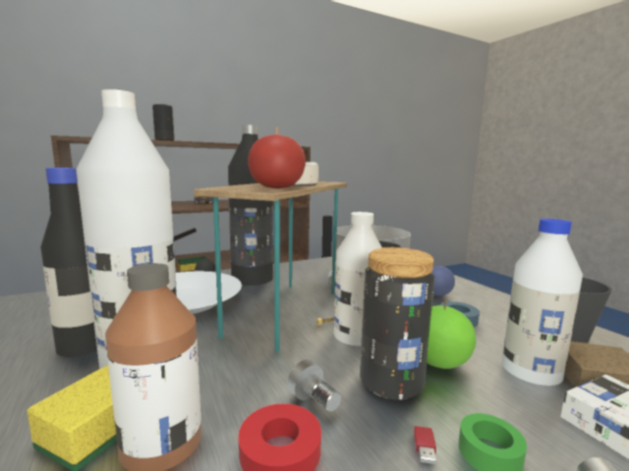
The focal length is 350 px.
the sponge at (75, 421) camera distance: 27.7 centimeters
the bottle at (122, 209) camera distance: 34.7 centimeters
pixel (190, 35) camera distance: 246.1 centimeters
pixel (533, 352) camera distance: 39.7 centimeters
pixel (376, 250) camera distance: 38.2 centimeters
